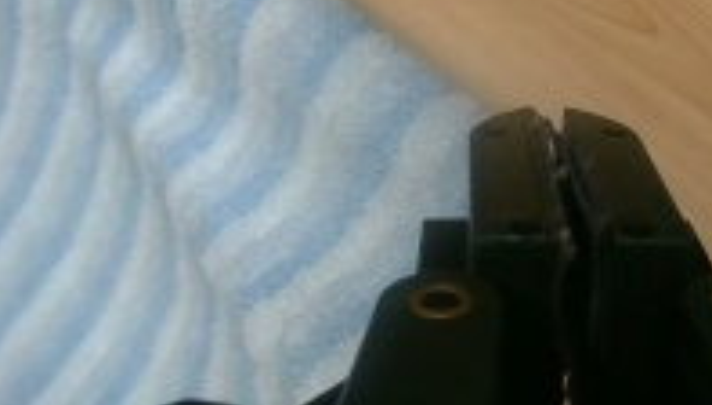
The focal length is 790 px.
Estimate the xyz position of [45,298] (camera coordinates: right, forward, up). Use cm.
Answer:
(-8.2, 22.7, -2.5)

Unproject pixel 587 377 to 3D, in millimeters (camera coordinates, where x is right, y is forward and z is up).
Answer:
(24, 80, -18)

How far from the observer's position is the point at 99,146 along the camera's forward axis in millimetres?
233

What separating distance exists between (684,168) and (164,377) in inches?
5.93

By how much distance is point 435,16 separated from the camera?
241 millimetres

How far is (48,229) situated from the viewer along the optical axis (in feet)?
0.76

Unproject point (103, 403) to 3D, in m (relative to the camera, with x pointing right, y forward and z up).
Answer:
(-0.063, 0.215, -0.050)

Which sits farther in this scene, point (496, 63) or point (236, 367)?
point (496, 63)

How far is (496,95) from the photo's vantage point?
229 millimetres

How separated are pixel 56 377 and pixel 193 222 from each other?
5.6 centimetres

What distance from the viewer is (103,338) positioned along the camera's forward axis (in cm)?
22.0

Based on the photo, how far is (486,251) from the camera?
0.08 m

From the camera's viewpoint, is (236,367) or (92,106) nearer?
(236,367)

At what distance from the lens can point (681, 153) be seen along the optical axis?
215 mm

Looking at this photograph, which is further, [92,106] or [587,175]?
[92,106]

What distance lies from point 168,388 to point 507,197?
0.485ft

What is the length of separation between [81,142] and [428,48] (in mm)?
104

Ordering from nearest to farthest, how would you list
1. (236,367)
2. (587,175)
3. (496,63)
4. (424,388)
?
(424,388) < (587,175) < (236,367) < (496,63)

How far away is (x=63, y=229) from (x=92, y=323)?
1.12 inches

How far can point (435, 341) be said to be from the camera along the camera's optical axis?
0.224 ft

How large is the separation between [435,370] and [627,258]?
23 millimetres

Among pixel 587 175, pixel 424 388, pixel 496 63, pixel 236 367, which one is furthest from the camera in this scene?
pixel 496 63

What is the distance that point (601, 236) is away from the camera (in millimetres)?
78
